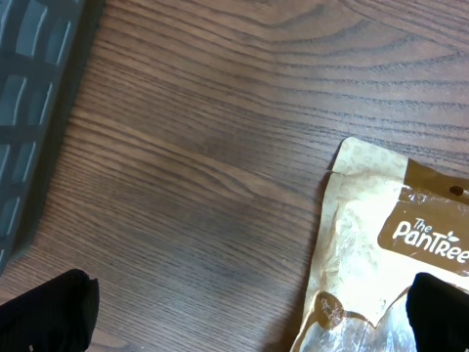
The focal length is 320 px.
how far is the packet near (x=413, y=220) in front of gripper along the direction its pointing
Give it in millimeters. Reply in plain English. Close to 97 mm.
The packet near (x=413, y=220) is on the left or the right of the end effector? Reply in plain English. Right, that's it.
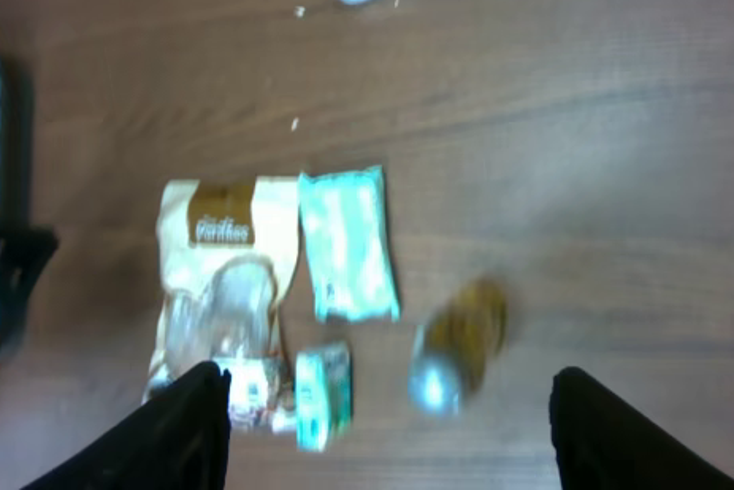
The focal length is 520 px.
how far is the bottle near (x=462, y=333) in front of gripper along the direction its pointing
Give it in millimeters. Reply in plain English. Close to 185 mm.
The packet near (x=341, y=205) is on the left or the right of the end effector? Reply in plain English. Left, that's it.
